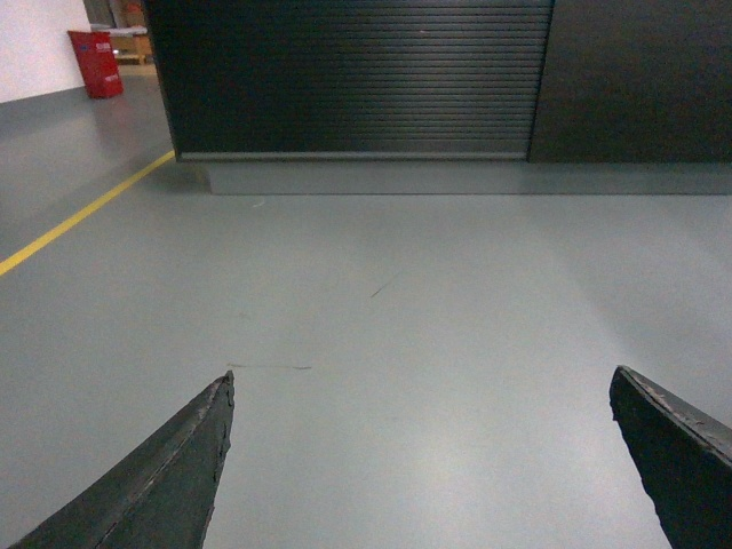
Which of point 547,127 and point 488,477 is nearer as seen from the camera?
point 488,477

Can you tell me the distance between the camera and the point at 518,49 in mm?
1551

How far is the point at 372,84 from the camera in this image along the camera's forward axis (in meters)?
1.620

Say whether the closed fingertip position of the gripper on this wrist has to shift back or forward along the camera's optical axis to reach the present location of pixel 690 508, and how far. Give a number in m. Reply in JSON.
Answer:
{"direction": "back", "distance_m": 0.023}

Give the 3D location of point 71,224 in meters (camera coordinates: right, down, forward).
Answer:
(-1.094, -0.212, 1.647)

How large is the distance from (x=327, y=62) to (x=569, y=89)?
847 millimetres

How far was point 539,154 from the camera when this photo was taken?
67.60 inches

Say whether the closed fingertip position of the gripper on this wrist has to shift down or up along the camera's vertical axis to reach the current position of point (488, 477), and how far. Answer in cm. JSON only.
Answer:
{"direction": "down", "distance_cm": 30.5}

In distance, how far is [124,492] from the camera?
0.225ft

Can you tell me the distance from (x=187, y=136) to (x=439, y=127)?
0.950m

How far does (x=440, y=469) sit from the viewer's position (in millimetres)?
785

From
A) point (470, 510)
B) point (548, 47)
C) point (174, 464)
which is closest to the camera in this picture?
point (174, 464)

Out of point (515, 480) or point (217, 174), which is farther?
point (217, 174)

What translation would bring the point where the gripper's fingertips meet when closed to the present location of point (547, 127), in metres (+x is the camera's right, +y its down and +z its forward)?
(0.617, -0.591, 1.564)

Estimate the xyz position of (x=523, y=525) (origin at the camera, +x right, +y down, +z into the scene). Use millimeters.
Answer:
(226, 370, 698)

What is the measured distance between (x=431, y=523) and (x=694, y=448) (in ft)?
2.350

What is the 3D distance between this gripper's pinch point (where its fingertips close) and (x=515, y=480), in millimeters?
764

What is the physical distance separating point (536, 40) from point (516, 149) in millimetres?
363

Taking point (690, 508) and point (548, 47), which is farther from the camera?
point (548, 47)

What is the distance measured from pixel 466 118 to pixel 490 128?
9.8 cm

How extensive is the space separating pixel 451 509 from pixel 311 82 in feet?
4.723

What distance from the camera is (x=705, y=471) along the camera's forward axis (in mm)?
74

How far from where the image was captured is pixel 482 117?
1.666 meters

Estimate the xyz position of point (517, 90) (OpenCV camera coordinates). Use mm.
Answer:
(503, -681, 1616)

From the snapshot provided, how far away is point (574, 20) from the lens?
1.492 meters

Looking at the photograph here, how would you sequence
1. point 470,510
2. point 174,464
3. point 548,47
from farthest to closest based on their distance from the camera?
point 548,47, point 470,510, point 174,464

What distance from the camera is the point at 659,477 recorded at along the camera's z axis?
85mm
